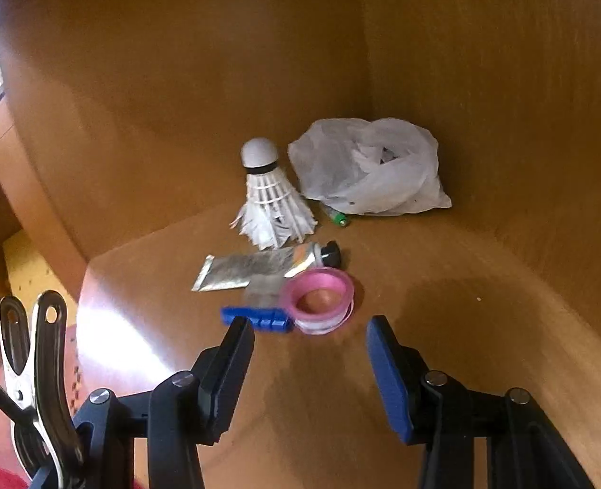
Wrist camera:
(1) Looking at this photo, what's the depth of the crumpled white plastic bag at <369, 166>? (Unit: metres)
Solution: 0.191
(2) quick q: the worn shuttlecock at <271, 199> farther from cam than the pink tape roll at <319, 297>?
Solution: Yes
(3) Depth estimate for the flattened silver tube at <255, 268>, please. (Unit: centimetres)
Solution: 21.3
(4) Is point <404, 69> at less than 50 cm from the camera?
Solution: Yes
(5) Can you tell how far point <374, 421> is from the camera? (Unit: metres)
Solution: 0.120
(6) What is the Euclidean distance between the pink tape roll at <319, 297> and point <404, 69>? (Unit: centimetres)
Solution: 21.3
